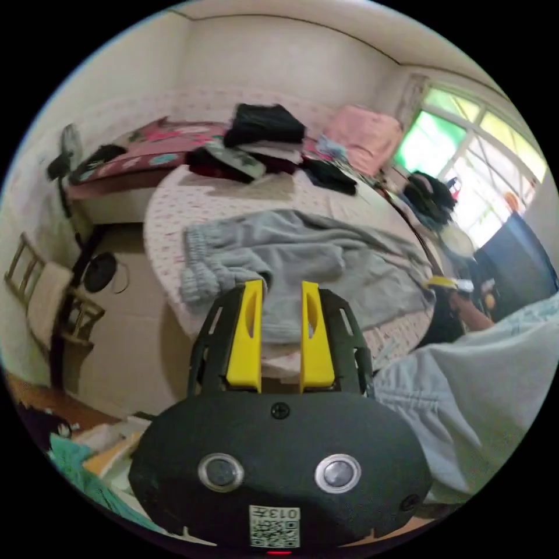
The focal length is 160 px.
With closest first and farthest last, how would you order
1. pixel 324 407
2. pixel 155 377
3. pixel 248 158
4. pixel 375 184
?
pixel 324 407 < pixel 248 158 < pixel 155 377 < pixel 375 184

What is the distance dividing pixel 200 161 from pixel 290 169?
1.371 ft

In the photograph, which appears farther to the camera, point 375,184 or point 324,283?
point 375,184

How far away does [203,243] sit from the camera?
372 mm

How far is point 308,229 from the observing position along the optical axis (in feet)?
1.676

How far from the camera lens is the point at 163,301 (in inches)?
43.57

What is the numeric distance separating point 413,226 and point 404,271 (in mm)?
601

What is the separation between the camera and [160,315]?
1.047m

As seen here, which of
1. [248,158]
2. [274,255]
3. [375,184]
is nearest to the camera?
[274,255]

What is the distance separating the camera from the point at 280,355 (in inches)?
12.55

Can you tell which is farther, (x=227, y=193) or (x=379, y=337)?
(x=227, y=193)

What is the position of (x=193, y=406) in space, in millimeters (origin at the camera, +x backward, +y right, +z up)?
(-44, -32, -45)

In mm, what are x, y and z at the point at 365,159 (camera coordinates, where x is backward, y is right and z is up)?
(-1708, 1156, 1728)

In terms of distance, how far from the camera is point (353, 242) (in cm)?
54.0

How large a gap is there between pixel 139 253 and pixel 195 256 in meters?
1.484

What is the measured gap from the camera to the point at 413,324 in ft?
1.535

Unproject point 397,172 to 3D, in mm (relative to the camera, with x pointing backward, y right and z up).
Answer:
(-1740, 1711, 1665)

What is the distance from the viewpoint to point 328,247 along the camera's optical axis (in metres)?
0.461

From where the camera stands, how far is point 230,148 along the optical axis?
1.651 feet

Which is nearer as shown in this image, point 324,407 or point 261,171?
point 324,407

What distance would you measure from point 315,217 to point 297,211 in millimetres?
63

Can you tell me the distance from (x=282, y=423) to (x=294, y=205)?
678mm

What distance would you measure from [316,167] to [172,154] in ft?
3.561
